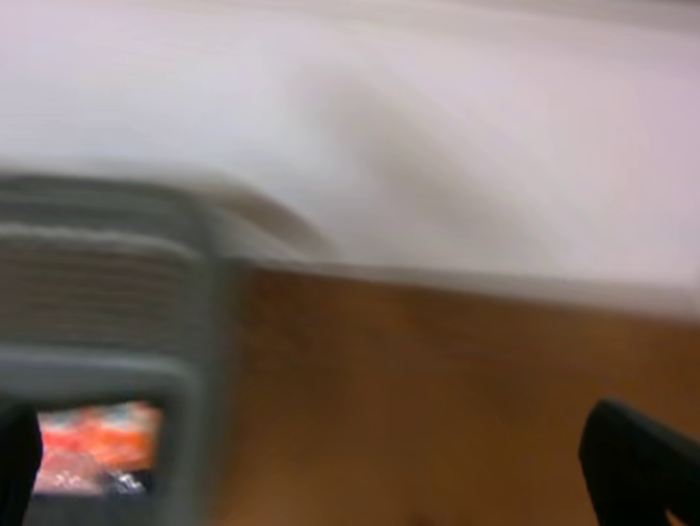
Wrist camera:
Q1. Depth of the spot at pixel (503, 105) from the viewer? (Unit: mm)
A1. Approximately 430 millimeters.

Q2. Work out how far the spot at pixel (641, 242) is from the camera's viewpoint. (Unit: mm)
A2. It's about 580 millimeters away.

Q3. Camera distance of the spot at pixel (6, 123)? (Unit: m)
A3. Estimated at 0.455 meters.

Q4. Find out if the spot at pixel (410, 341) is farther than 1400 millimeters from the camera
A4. nope

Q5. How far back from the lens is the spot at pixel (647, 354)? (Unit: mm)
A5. The spot at pixel (647, 354) sits about 670 millimeters away.

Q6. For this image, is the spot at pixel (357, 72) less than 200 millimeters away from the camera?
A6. nope

